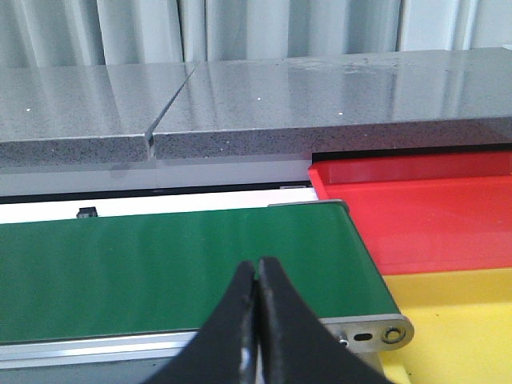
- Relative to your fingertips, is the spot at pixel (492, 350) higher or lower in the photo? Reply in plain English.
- In the photo, the spot at pixel (492, 350) appears lower than the fingertips.
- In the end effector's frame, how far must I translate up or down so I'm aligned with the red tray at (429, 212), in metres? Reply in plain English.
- The gripper's vertical error to the red tray at (429, 212), expressed in its own frame, is 0.130 metres down.
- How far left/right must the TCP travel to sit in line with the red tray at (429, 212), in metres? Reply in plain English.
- The off-center distance of the red tray at (429, 212) from the gripper centerline is 0.211 metres right.
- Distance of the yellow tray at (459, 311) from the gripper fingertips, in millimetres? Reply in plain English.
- The distance from the fingertips to the yellow tray at (459, 311) is 279 millimetres.
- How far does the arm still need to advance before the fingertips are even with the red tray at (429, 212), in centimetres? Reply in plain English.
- In the gripper's forward direction, the gap from the tips to the red tray at (429, 212) measures 33.4 centimetres.
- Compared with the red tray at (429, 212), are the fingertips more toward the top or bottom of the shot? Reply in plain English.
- The fingertips are nearer the bottom of the shot than the red tray at (429, 212).
